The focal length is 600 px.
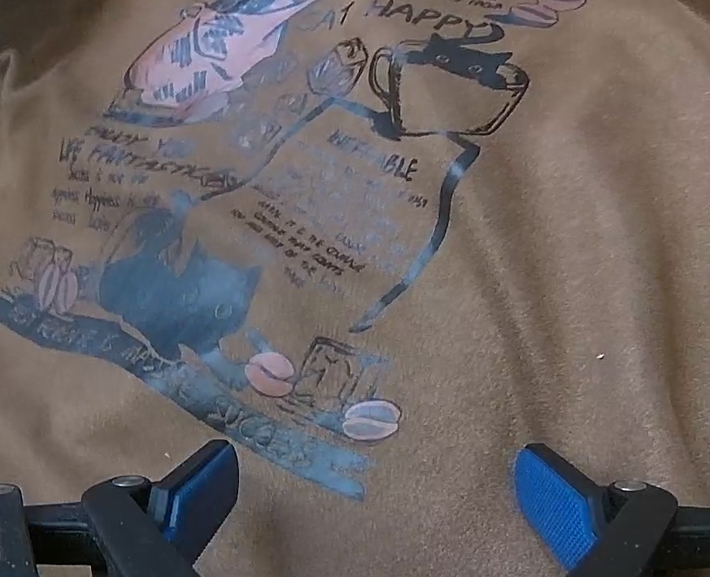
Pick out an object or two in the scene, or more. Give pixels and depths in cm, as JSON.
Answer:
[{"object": "brown T-shirt", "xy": [677, 181], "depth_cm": 18.7}]

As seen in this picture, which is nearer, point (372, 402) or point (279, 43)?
point (372, 402)

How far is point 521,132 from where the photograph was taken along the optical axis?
216 millimetres

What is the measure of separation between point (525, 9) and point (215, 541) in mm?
249

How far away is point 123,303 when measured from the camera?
0.240 meters

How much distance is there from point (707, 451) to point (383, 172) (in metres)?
0.150

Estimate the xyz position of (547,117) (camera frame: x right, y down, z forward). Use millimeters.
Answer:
(72, -65, 215)

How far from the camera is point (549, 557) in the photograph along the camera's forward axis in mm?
152

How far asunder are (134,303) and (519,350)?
0.152 m

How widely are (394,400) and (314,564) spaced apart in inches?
2.25

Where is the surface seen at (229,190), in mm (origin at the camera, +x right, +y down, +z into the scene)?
(-52, -41, 249)

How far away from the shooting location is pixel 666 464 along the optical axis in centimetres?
14.9

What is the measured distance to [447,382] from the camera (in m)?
0.184

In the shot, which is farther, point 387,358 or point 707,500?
point 387,358

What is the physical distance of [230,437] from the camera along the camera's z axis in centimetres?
19.8

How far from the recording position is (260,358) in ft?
0.684

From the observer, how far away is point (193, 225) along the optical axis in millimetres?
246

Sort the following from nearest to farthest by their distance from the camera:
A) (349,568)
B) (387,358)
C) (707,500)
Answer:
(707,500) < (349,568) < (387,358)
